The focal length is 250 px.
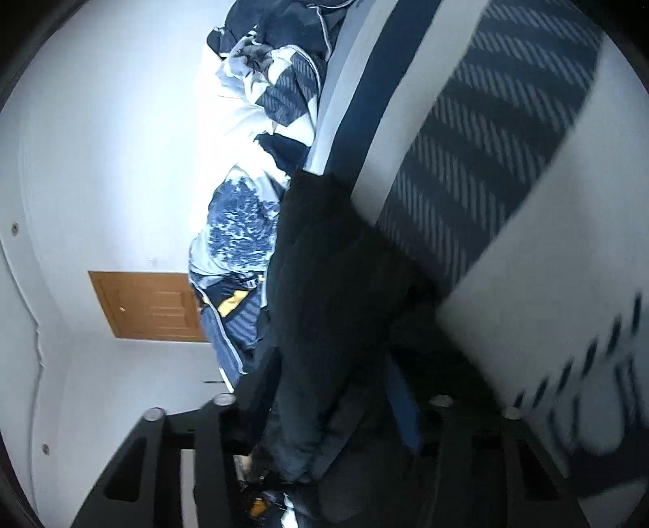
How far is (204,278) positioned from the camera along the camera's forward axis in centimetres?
89.0

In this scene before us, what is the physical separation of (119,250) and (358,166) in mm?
2259

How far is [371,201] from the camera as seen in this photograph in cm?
20.3

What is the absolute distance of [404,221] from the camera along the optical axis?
16.2cm

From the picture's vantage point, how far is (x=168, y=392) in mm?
1958

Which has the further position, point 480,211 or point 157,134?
point 157,134

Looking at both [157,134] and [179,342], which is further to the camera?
[179,342]

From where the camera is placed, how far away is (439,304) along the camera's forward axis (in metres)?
0.131

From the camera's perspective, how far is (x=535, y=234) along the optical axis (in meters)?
0.076

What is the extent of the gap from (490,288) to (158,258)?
2249 millimetres

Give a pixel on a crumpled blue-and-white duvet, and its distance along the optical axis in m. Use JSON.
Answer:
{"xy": [243, 228], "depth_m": 0.629}

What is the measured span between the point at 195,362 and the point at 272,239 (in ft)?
7.621

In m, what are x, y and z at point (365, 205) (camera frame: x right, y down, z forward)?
(0.033, -0.072, 0.212)

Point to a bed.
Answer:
[499, 171]

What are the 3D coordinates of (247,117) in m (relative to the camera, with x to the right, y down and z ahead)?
(-0.182, -0.376, 0.440)

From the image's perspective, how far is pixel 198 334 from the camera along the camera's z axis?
8.053ft

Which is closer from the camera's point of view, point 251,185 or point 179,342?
point 251,185

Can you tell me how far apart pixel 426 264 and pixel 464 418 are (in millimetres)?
98

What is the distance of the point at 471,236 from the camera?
10.9 centimetres
